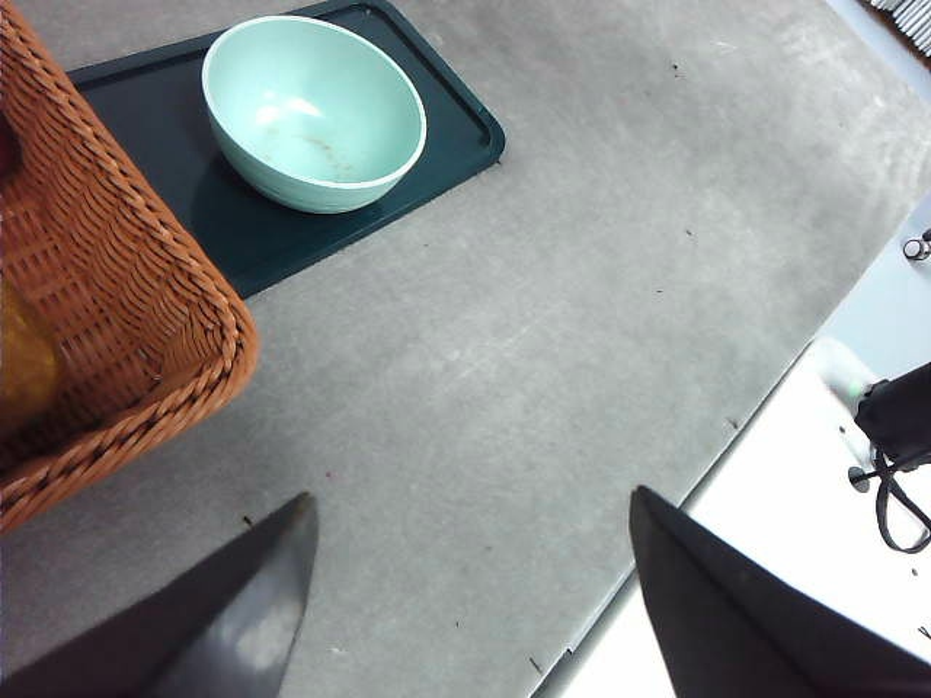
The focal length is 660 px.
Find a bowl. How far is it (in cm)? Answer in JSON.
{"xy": [313, 109], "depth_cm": 42.3}
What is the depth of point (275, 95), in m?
0.409
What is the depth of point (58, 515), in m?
0.283
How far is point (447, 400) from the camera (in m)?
0.378
